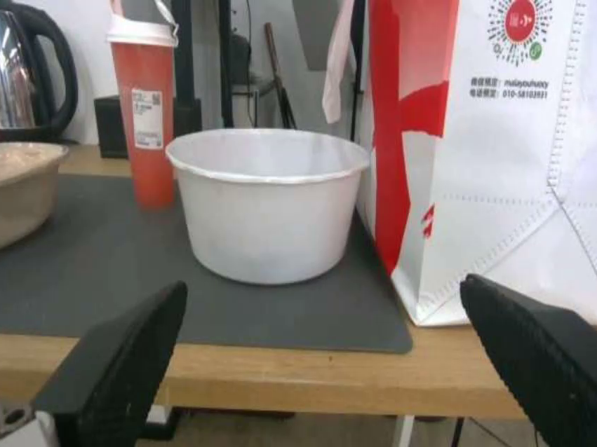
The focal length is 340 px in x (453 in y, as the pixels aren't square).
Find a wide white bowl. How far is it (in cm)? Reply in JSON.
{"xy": [269, 195], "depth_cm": 30.5}
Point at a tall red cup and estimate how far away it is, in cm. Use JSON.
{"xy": [143, 46], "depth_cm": 43.3}
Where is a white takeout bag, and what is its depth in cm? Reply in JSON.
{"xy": [496, 120], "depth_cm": 26.3}
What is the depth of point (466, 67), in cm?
25.8
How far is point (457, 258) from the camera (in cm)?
28.7
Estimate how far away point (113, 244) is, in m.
0.42
